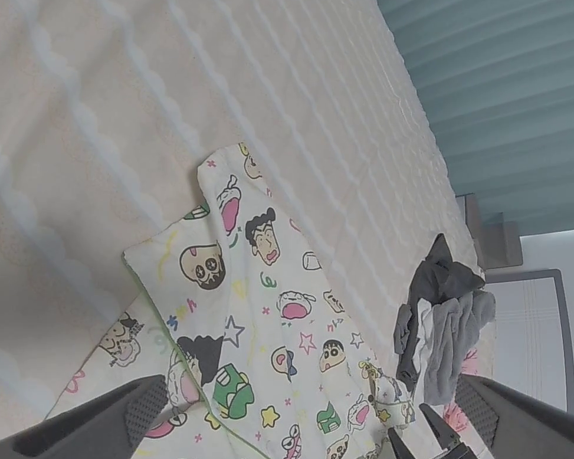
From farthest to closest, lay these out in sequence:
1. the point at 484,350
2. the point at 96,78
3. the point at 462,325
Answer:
the point at 484,350
the point at 462,325
the point at 96,78

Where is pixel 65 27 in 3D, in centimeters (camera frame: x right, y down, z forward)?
(-17.9, -15.9, 18.6)

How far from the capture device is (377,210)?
56.7cm

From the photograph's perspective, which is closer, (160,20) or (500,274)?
(160,20)

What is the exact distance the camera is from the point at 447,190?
1.117 m

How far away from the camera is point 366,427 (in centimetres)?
40.4

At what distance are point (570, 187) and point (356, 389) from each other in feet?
5.668

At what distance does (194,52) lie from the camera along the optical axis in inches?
11.35

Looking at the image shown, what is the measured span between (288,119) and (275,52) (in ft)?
0.342

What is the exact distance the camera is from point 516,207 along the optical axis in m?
1.518

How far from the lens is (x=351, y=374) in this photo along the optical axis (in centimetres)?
40.7

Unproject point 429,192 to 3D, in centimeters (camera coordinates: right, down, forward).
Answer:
(44.5, -11.8, 89.3)

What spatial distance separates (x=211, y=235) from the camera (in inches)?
10.33

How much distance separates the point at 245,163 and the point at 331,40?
0.407 metres

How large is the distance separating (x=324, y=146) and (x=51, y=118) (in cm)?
35.5

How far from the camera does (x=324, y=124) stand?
18.29 inches

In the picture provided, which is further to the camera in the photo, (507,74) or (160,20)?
(507,74)

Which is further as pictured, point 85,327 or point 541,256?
point 541,256

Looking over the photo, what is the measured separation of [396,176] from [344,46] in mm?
310

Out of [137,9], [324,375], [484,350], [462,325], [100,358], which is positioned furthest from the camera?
[484,350]

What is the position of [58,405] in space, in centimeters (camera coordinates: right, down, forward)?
(-15.1, 11.3, 15.6)

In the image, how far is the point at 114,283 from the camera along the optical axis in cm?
20.4

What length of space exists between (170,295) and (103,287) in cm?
4.9
